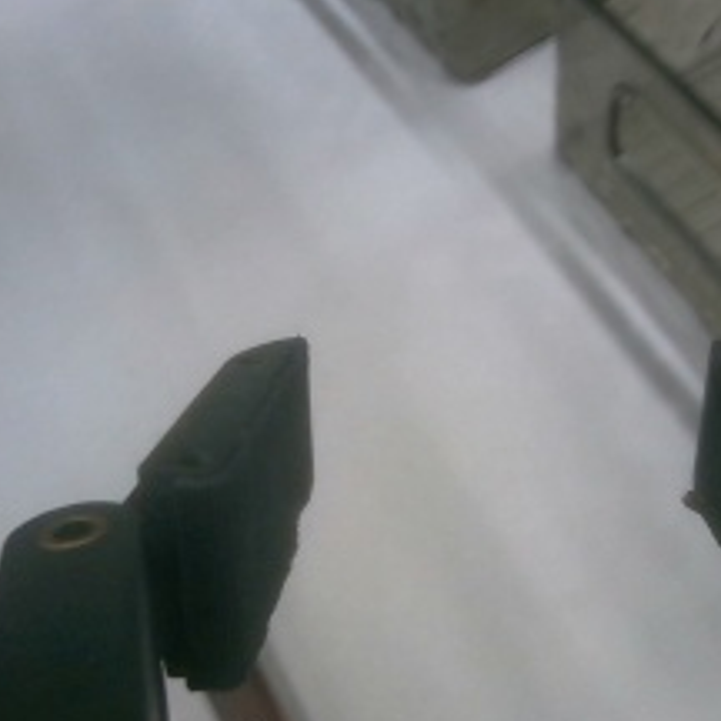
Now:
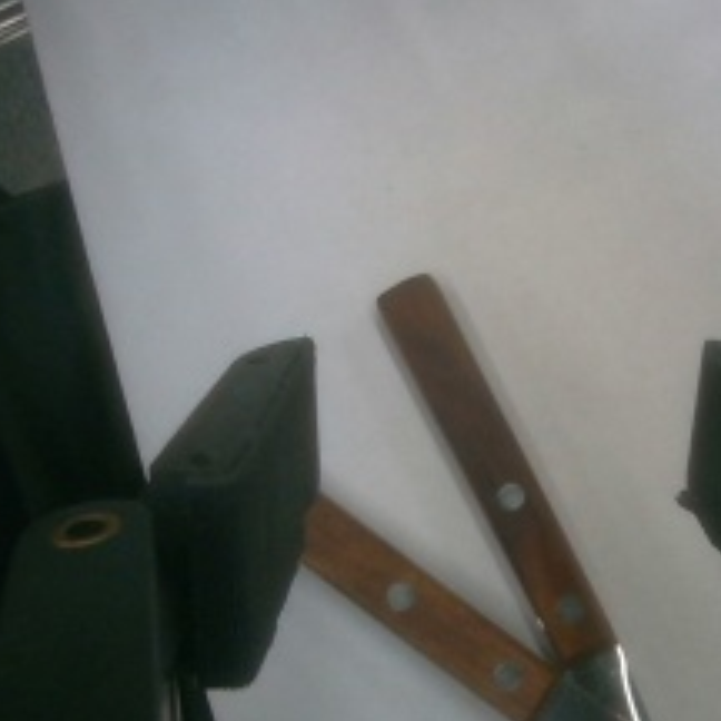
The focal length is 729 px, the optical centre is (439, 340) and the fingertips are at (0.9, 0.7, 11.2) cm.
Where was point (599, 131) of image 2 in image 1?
[342, 349]
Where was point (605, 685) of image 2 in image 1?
out of view
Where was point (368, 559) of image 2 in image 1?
out of view
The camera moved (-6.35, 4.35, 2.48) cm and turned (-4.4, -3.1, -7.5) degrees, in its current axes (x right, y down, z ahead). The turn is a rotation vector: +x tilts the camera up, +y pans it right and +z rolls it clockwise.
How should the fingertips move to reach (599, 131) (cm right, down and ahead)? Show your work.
In image 1: (342, 349)
Lens distortion: small
With the camera's turn undone = (342, 349) rotated by (4.4, 3.1, 7.5) degrees = (385, 283)
Parallax in x = 385 - 599 = -214 px
Pixels from centre = 385 - 439 = -54 px
Depth = (focal length · move right - pixels from centre · move ahead) / parallax = (729 · (-6.35) - (-54) · 2.48) / (-214) = (-4629.15 - (-133.92)) / (-214) = -4495.23 / (-214) = 21.0 cm
Right of the camera = (x - centre x) · depth / focal length = (599 - 439) · 21.0 / 729 = 4.6 cm
Down from the camera = (y - centre y) · depth / focal length = (131 - 340) · 21.0 / 729 = -6.0 cm
Offset = (right, down, depth) - fingertips = (4.6, -6.0, 21.0) - (0.9, 0.7, 11.2) = (3.7, -6.7, 9.8) cm
Between the fingers? no
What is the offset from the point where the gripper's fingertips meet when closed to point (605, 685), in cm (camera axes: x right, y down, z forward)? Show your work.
In image 1: out of view, so can't triangulate
Estimated depth ≈ 15.1 cm
Right of the camera = (x - centre x) · depth / focal length = (605 - 439) · 15.1 / 729 = 3.4 cm
Down from the camera = (y - centre y) · depth / focal length = (685 - 340) · 15.1 / 729 = 7.1 cm
Offset = (right, down, depth) - fingertips = (3.4, 7.1, 15.1) - (0.9, 0.7, 11.2) = (2.5, 6.4, 3.9) cm
Between the fingers? no
